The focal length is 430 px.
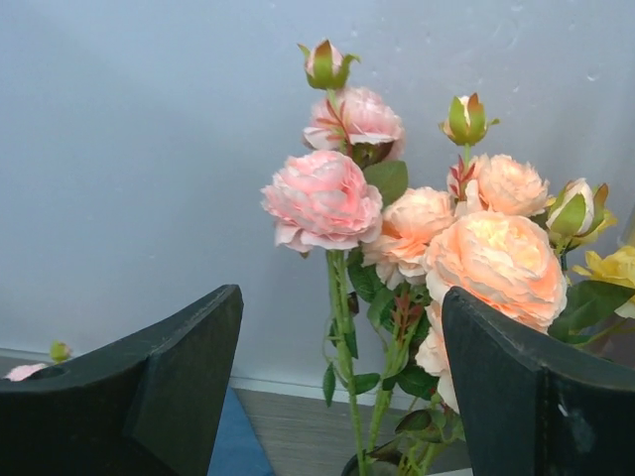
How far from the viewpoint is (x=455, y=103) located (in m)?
0.28

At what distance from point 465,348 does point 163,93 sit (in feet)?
1.33

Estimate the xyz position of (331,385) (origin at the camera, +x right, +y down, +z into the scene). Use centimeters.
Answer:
(1.1, 11.2, 32.5)

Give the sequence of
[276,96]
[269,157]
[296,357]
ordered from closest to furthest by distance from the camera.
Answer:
1. [276,96]
2. [269,157]
3. [296,357]

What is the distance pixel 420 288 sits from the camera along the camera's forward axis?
0.940 feet

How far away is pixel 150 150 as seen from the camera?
1.560ft

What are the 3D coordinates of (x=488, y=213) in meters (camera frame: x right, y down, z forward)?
(0.099, -0.014, 0.242)

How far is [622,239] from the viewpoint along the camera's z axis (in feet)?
0.98

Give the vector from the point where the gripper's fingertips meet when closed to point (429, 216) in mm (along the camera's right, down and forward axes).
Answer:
(64, -34, 122)

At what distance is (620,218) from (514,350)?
396 millimetres

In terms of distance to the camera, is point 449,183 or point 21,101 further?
point 21,101

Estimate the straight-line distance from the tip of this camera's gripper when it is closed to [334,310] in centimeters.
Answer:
17.4

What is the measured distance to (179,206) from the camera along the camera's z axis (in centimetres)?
51.5

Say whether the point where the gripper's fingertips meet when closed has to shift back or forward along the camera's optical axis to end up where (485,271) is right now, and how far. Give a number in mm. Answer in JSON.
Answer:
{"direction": "forward", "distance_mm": 66}

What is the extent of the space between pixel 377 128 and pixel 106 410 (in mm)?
248

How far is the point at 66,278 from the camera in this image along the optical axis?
63.8 cm

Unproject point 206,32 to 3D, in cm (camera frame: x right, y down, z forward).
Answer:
(-9.7, -18.1, 38.5)

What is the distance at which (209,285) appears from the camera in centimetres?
58.5

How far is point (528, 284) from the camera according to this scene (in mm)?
209

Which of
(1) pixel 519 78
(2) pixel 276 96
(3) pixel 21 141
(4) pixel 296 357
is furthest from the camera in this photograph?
(4) pixel 296 357

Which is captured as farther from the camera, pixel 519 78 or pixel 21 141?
pixel 21 141

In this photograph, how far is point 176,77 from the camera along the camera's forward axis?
16.46 inches

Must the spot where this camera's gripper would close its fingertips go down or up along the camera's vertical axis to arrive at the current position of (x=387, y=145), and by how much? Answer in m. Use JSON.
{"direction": "up", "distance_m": 0.083}

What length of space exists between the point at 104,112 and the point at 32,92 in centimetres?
7.8

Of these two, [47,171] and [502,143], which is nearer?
[502,143]

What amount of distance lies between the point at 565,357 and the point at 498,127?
1.098 ft

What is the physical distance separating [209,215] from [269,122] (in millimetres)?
147
